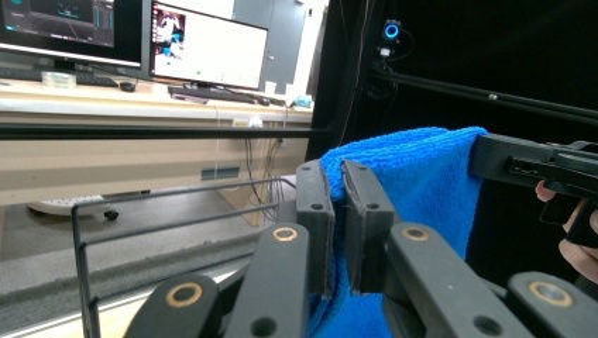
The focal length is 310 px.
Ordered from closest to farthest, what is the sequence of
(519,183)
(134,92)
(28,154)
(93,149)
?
1. (519,183)
2. (28,154)
3. (93,149)
4. (134,92)

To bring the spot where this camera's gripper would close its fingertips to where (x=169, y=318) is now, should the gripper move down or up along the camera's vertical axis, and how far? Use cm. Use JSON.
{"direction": "down", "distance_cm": 1.8}

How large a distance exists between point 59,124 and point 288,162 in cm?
117.4

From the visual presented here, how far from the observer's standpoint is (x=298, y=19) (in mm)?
4310

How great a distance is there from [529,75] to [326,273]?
4.233 ft

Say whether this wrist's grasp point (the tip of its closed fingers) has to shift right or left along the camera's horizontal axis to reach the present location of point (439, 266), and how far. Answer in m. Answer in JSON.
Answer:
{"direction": "right", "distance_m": 0.018}

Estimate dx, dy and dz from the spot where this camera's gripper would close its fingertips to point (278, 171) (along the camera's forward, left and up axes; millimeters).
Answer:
(1716, 134, -4)

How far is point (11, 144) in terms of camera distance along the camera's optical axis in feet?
3.448

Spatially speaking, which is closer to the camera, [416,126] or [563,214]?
[563,214]

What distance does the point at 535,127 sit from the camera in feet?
3.411

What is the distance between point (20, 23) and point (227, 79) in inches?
35.27

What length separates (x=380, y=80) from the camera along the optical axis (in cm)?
148.4

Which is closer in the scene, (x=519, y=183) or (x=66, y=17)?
(x=519, y=183)

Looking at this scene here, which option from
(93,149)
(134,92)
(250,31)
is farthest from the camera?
(250,31)

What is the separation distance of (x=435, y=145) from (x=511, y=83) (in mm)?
1189

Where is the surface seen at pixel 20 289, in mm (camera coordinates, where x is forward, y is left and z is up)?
(1154, 1058, -457)

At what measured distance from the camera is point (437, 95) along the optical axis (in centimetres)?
129.5

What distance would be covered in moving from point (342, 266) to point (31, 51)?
5.591 feet

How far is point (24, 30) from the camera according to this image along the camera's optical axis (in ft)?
4.032

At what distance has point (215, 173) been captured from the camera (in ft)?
5.216

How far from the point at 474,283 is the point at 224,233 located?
1.804 metres

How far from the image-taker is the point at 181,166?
1.462m

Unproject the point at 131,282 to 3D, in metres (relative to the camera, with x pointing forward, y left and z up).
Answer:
(1.290, 0.711, -0.481)

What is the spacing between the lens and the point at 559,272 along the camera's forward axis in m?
1.027

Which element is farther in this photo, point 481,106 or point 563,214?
point 481,106

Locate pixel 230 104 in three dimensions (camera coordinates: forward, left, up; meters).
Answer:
(1.550, 0.348, 0.326)

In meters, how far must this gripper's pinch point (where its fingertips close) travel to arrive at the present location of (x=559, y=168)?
0.142
